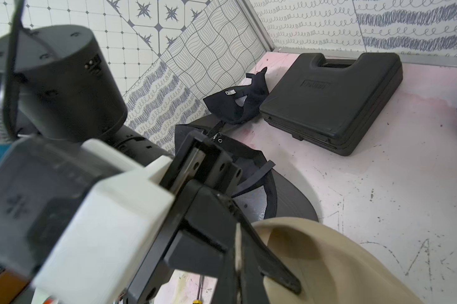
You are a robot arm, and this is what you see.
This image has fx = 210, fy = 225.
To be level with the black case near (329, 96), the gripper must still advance 0.332 m.
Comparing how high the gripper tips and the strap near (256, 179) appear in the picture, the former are lower.
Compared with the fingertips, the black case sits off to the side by 0.176 m right.
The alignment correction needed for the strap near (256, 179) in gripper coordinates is 0.037 m right and 0.160 m down.
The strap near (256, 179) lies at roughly 0.409 m from the camera.
